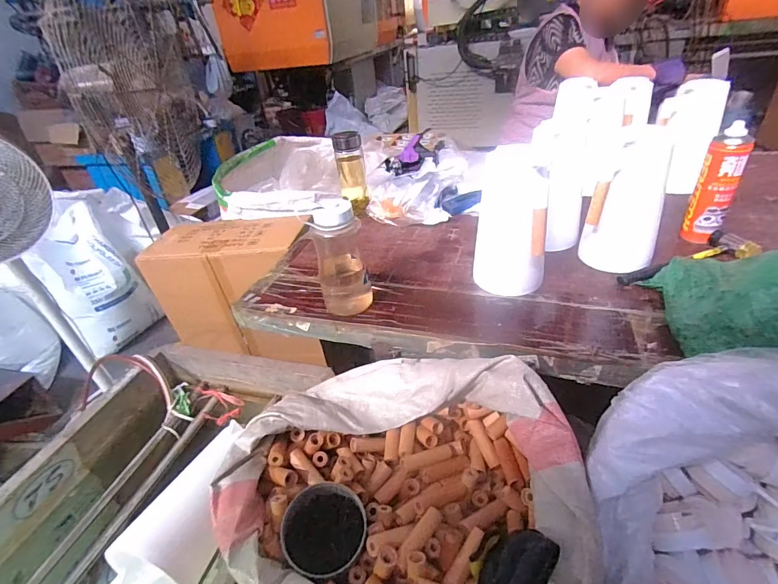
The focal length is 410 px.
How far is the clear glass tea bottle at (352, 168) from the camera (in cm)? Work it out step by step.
Opposite edges: (345, 130), (359, 216)
Physical span ≈ 21.2 cm
Span in pixels = √((359 - 345)² + (216 - 130)²) = 87 px
Distance = focal length × physical span / span in pixels = 410 × 21.2 / 87 = 99.9 cm
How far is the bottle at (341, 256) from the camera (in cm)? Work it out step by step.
Opposite edges: (330, 199), (351, 316)
Physical span ≈ 20.2 cm
Span in pixels = √((351 - 330)² + (316 - 199)²) = 119 px
Distance = focal length × physical span / span in pixels = 410 × 20.2 / 119 = 69.6 cm
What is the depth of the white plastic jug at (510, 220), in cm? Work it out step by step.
Opposite edges: (515, 144), (507, 297)
Physical span ≈ 26.2 cm
Span in pixels = √((515 - 507)² + (297 - 144)²) = 153 px
Distance = focal length × physical span / span in pixels = 410 × 26.2 / 153 = 70.2 cm
